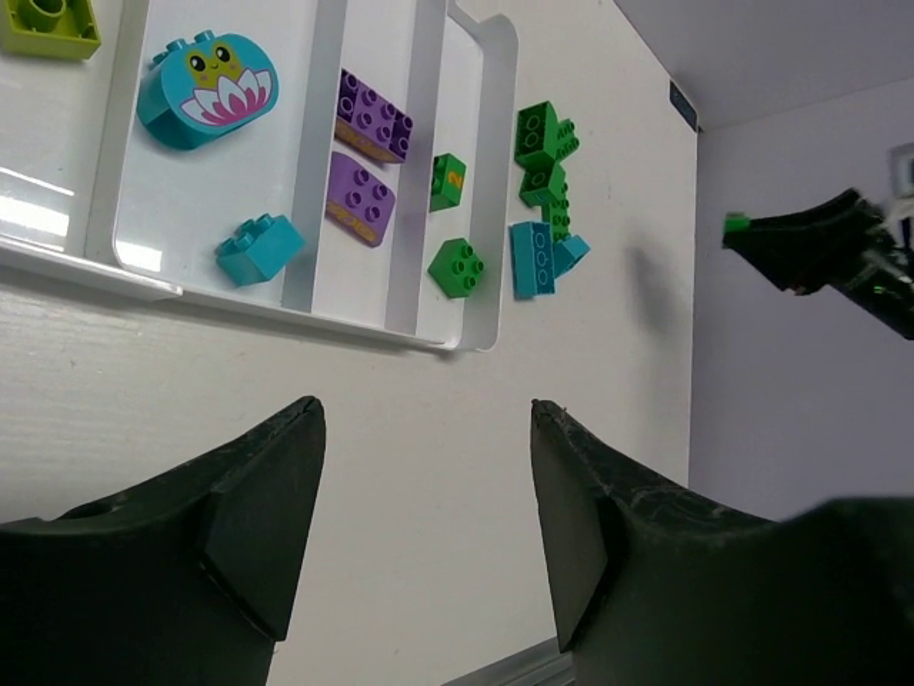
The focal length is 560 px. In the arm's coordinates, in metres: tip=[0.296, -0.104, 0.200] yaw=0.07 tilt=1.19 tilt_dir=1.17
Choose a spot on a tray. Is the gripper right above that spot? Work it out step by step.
Tray: pixel (493, 172)
Going straight down, the gripper lands at: (147, 404)
Error right in the picture ≈ 0.237 m
Error up in the picture ≈ 0.183 m
Picture right, in the arm's axes = (cos(yaw), sin(yaw)) = (cos(0.07), sin(0.07)) = (0.998, 0.070)
Picture up, in the arm's axes = (-sin(yaw), cos(yaw)) = (-0.070, 0.998)
Move = error right × picture right + error up × picture up = 0.237 × (0.998, 0.070) + 0.183 × (-0.070, 0.998) = (0.224, 0.199) m
New position = tip + move = (0.296, -0.104) + (0.224, 0.199) = (0.520, 0.095) m
Length of the move = √(0.224² + 0.199²) = 0.300 m
Lined up (within 0.02 m)? 0.300 ≥ 0.02, so no
